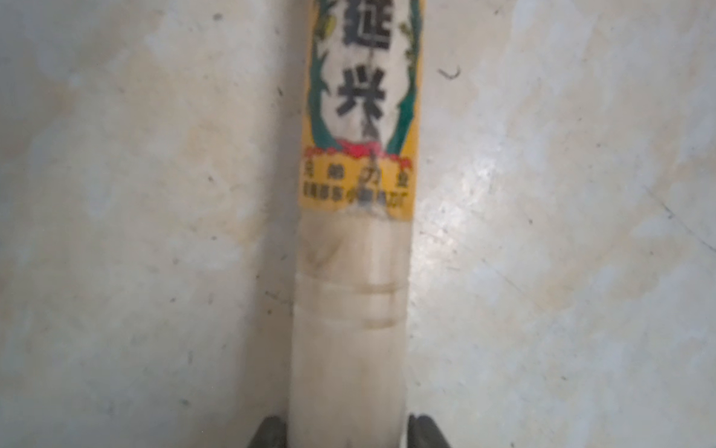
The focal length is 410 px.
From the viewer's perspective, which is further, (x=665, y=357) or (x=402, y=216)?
(x=665, y=357)

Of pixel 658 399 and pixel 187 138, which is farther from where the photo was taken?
pixel 658 399

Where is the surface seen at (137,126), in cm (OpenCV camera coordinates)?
(-4.4, -1.8, 7.7)

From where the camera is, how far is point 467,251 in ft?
0.331

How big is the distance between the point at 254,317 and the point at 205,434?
2.7 centimetres

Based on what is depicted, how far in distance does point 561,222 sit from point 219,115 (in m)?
0.086

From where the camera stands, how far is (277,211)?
8.7 cm

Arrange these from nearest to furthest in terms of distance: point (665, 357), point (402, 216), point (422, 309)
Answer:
point (402, 216), point (422, 309), point (665, 357)

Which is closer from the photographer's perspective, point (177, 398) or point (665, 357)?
point (177, 398)

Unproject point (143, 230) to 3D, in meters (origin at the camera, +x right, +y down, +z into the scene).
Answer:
(-0.044, 0.001, 0.080)

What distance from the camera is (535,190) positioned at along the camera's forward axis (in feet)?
0.337

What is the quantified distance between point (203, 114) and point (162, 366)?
50 millimetres

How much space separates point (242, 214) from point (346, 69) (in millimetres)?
36

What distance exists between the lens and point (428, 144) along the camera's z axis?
94mm

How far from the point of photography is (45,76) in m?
0.071

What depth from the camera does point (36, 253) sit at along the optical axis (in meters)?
0.076

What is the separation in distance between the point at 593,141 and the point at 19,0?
0.127 m

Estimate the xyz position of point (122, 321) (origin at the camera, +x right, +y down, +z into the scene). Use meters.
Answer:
(-0.049, 0.019, 0.082)

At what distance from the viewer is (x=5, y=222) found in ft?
0.241

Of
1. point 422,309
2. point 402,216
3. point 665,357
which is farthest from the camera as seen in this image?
point 665,357

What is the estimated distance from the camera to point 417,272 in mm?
98

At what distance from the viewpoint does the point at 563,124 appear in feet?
0.334

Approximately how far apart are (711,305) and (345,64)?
127mm
